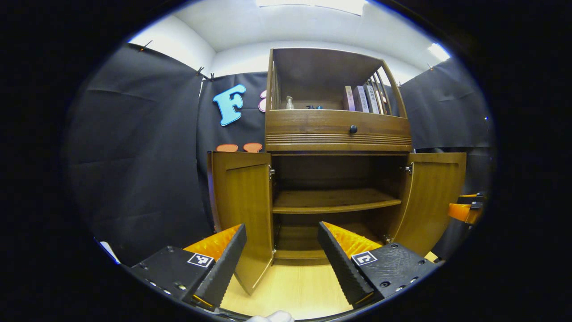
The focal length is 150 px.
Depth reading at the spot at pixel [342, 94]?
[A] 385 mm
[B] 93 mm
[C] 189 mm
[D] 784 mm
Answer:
D
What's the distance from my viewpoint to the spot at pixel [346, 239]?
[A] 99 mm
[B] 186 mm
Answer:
A
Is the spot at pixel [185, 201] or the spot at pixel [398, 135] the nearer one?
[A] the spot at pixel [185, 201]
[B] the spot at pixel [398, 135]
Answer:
B
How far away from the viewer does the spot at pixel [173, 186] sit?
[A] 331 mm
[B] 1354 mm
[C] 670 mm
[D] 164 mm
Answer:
C
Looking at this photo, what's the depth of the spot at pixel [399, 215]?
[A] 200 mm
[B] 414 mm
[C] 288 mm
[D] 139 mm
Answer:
B
